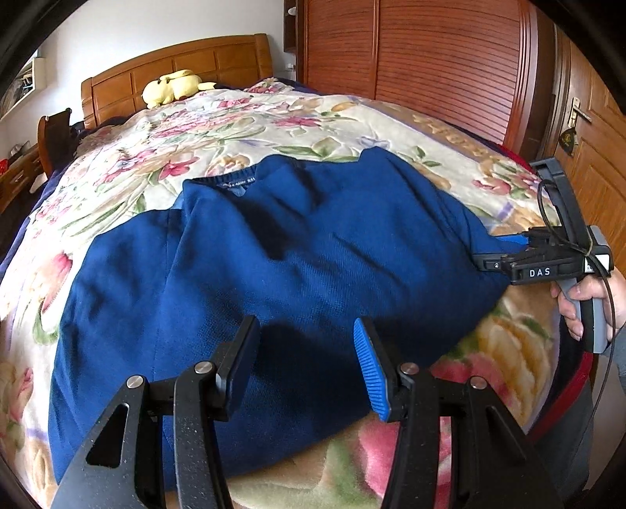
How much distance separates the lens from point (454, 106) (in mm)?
601

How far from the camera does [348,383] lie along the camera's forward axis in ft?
0.418

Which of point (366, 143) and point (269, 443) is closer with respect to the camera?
point (269, 443)

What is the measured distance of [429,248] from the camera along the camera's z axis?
19.4 cm

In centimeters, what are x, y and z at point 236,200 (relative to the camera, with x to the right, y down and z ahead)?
(-7.6, -6.8, 24.6)

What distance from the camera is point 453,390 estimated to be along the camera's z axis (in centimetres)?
6.6

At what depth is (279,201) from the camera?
0.279 metres

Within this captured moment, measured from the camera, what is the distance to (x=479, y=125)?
21.93 inches

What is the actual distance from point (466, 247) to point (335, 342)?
186mm

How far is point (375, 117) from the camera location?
578 mm

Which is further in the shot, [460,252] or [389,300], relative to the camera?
[460,252]

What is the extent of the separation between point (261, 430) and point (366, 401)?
6.6cm

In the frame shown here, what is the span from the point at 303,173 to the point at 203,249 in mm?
192

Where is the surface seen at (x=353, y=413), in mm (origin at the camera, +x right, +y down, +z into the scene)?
(28, 91, 126)

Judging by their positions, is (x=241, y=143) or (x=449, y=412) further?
(x=241, y=143)

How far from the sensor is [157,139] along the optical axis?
0.638 metres

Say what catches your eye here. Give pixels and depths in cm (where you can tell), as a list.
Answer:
- wooden headboard [176, 66]
- slatted wooden wardrobe doors [430, 63]
- dark blue knitted sweater [297, 258]: 17.6 cm
- floral fleece blanket [243, 117]: 67.7 cm
- yellow plush toy [171, 86]: 96.6 cm

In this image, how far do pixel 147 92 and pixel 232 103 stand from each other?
636 millimetres
